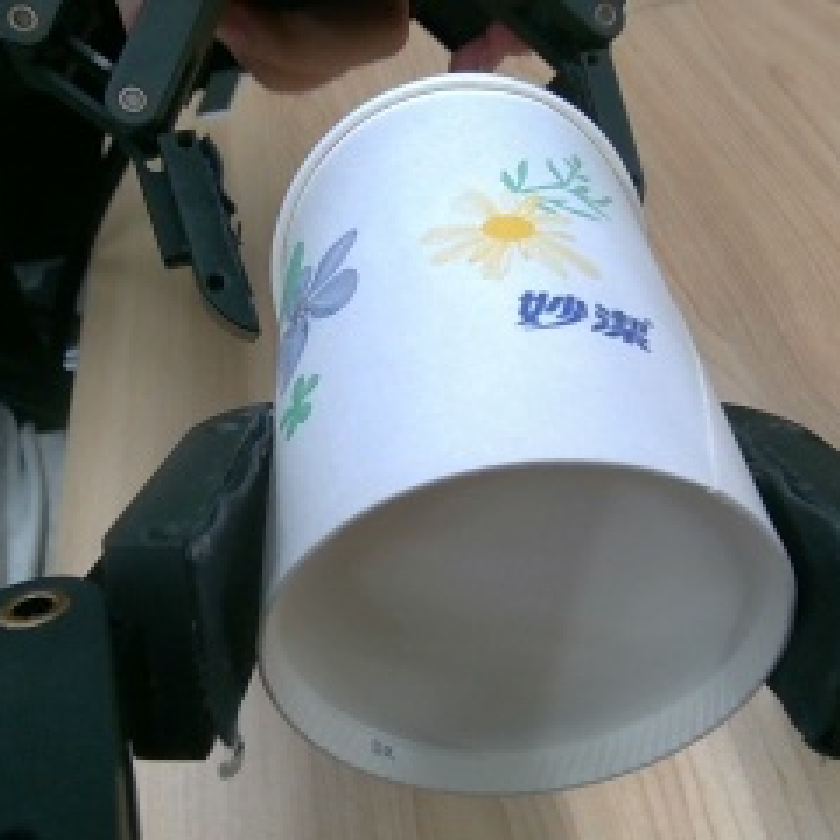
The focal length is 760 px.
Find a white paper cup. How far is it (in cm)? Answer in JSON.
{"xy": [526, 628], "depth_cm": 7.6}
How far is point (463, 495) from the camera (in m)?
0.067
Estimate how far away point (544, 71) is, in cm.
40.3
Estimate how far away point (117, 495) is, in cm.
28.8
